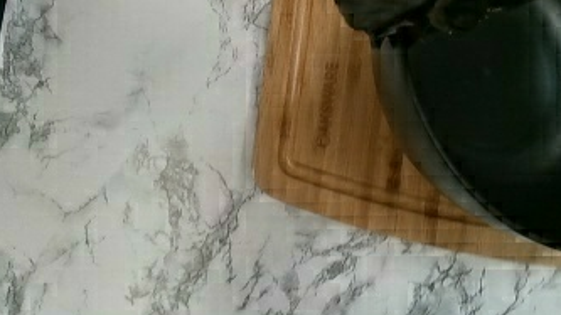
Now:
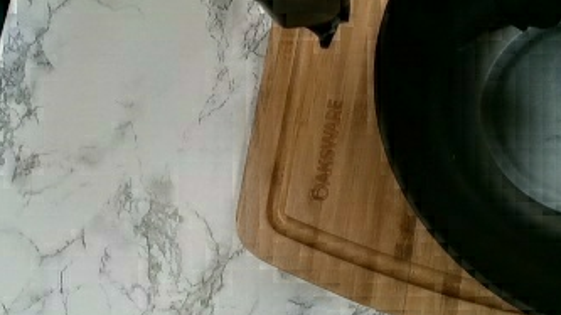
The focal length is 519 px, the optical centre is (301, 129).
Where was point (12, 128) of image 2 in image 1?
[24, 99]
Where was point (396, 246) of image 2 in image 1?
[387, 180]
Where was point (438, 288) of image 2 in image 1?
[421, 211]
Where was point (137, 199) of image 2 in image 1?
[154, 157]
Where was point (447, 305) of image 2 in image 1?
[429, 223]
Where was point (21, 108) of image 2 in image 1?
[31, 80]
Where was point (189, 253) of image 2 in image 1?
[206, 200]
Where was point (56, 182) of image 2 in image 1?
[74, 146]
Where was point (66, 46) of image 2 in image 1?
[72, 21]
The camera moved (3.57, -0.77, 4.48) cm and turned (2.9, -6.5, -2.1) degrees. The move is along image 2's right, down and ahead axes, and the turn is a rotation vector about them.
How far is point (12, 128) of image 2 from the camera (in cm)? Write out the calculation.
Match in image 1: (24, 99)
Lens distortion: small
Without the rotation = (24, 99) rotated by (-2.9, 6.5, 2.1) degrees = (97, 118)
Shift in x = 97 - 12 = 85 px
Pixels from centre = 97 - 301 = -204 px
Depth = (focal length × move right - pixels from centre × move ahead) / shift = (519 × 3.57 - (-204) × 4.48) / 85 = (1852.83 - (-913.92)) / 85 = 2766.75 / 85 = 32.5 cm
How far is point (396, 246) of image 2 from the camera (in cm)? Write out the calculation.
Match in image 1: (387, 180)
Lens distortion: small
Without the rotation = (387, 180) rotated by (-2.9, 6.5, 2.1) degrees = (447, 213)
Shift in x = 447 - 396 = 51 px
Pixels from centre = 447 - 301 = 146 px
Depth = (focal length × move right - pixels from centre × move ahead) / shift = (519 × 3.57 - 146 × 4.48) / 51 = (1852.83 - 654.08) / 51 = 1198.75 / 51 = 23.5 cm
